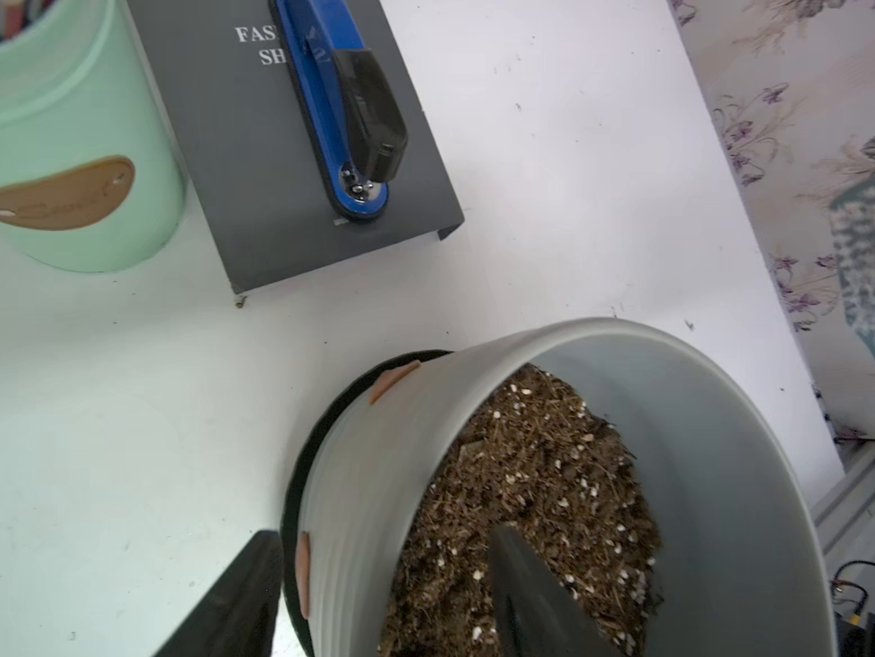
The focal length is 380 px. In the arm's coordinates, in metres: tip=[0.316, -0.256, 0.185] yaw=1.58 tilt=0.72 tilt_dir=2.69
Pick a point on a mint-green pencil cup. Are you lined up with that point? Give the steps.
Mint-green pencil cup: pixel (22, 127)
Where the gripper would land if lowered vertically: (380, 539)
Error right in the picture ≈ -0.107 m
Error up in the picture ≈ 0.114 m
Picture right, in the arm's axes = (cos(yaw), sin(yaw)) = (cos(1.58), sin(1.58)) = (-0.009, 1.000)
Picture up, in the arm's axes = (-sin(yaw), cos(yaw)) = (-1.000, -0.009)
Move = error right · picture right + error up · picture up = -0.107 · (-0.009, 1.000) + 0.114 · (-1.000, -0.009) = (-0.113, -0.108) m
Target = tip + move = (0.316, -0.256) + (-0.113, -0.108) = (0.203, -0.364) m
Length of the move = √((-0.113)² + (-0.108)²) = 0.156 m
Lined up (within 0.02 m)? 0.156 ≥ 0.02, so no
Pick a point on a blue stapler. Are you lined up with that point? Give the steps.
Blue stapler: pixel (352, 116)
Where the gripper would land if lowered vertically: (380, 539)
Error right in the picture ≈ 0.011 m (measured parallel to the ground, though from here the point appears left of the landing spot)
Error up in the picture ≈ 0.175 m
Picture right, in the arm's axes = (cos(yaw), sin(yaw)) = (cos(1.58), sin(1.58)) = (-0.009, 1.000)
Picture up, in the arm's axes = (-sin(yaw), cos(yaw)) = (-1.000, -0.009)
Move = error right · picture right + error up · picture up = 0.011 · (-0.009, 1.000) + 0.175 · (-1.000, -0.009) = (-0.175, 0.009) m
Target = tip + move = (0.316, -0.256) + (-0.175, 0.009) = (0.141, -0.247) m
Length of the move = √((-0.175)² + 0.009²) = 0.175 m
Lined up (within 0.02 m)? 0.175 ≥ 0.02, so no
